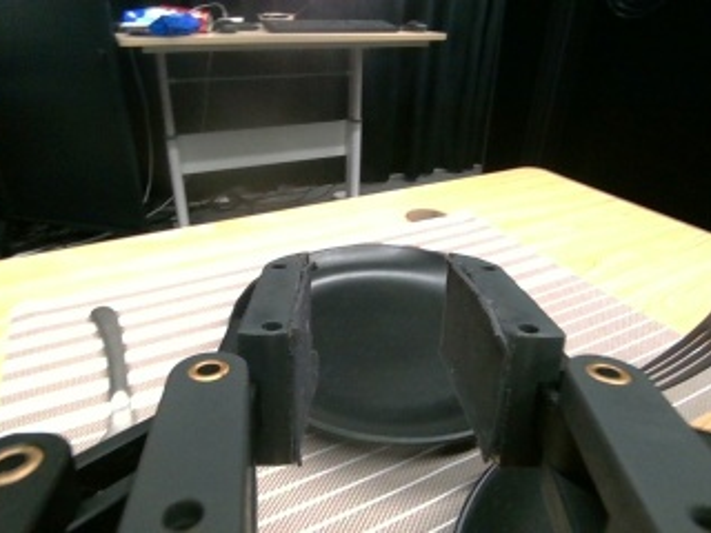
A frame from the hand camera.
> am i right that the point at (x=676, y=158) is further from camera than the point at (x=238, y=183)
No
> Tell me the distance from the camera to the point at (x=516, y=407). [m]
The point at (x=516, y=407) sits about 0.08 meters away.
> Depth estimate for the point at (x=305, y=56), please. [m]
It's roughly 1.89 meters from the lens.
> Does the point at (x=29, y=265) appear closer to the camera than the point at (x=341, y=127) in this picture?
Yes
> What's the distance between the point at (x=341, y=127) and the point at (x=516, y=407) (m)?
Around 2.02 meters.
